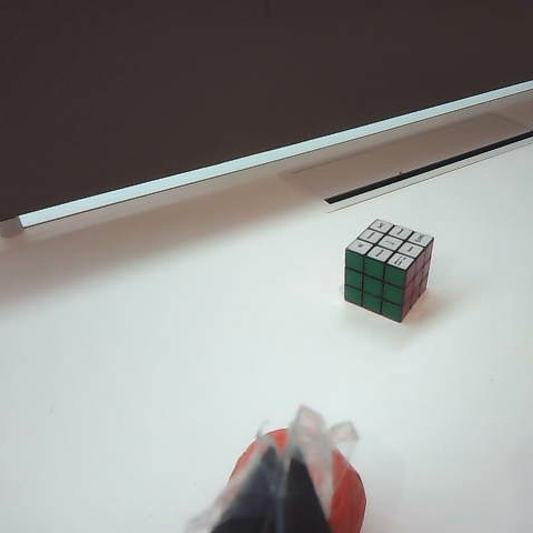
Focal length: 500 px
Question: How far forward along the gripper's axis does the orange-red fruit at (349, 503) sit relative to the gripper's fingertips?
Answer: around 9.8 cm

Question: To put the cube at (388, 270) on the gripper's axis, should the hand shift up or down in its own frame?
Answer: down

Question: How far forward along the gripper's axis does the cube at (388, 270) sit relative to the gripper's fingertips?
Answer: around 29.1 cm

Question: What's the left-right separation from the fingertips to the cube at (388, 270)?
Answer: right 5.3 cm

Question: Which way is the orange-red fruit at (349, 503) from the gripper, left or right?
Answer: right

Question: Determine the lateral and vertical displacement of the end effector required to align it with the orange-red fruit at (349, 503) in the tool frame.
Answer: right 1.8 cm and down 14.3 cm

